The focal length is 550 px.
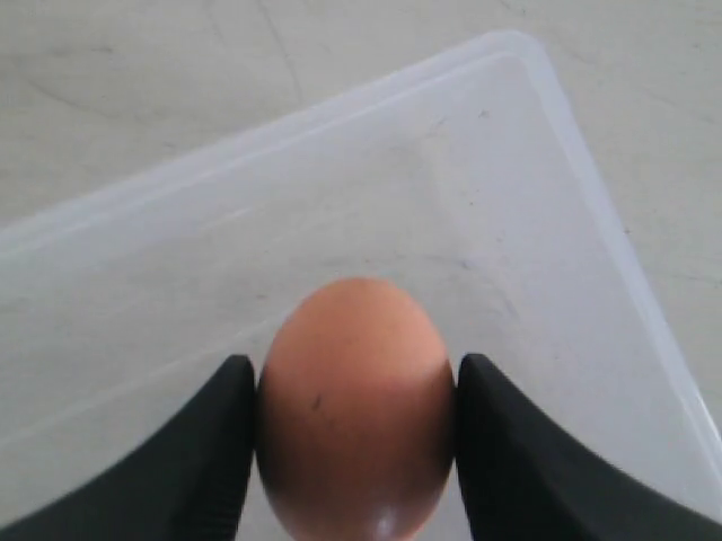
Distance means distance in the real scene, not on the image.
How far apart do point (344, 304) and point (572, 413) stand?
0.12 m

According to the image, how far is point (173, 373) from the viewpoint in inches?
7.33

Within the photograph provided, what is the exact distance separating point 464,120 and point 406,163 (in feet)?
0.09

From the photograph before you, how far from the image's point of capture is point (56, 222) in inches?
7.16

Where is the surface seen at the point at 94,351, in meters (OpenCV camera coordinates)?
(-0.087, 0.034, 0.184)

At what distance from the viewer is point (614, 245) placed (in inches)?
7.89

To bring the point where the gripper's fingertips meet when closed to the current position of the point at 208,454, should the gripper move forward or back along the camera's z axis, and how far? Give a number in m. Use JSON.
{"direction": "back", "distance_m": 0.037}

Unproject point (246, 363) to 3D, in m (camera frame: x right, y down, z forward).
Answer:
(-0.022, 0.023, 0.110)

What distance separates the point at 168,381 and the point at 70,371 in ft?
0.10

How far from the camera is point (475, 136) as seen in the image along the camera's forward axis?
19.7 cm

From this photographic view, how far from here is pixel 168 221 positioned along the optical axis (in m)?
0.19

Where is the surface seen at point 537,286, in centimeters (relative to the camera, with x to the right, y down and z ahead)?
(6.3, 1.4, 19.7)

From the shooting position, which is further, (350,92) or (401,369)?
(350,92)

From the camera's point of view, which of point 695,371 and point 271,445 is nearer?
point 271,445

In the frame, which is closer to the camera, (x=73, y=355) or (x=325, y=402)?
(x=325, y=402)

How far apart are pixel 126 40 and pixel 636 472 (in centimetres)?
22.6

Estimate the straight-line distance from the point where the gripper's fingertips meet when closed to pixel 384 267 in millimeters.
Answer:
78

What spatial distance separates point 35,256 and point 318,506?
13.4 centimetres

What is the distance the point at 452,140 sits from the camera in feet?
0.64

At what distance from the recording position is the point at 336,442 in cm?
9.9

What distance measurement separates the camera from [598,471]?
0.08 m

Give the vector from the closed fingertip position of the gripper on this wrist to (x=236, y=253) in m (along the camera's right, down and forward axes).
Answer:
(-0.041, -0.030, 0.068)

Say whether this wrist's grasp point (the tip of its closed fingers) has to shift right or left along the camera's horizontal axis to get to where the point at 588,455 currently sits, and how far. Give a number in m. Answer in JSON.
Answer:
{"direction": "right", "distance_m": 0.034}

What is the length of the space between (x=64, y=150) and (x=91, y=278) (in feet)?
0.14

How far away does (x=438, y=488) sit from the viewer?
0.11 meters
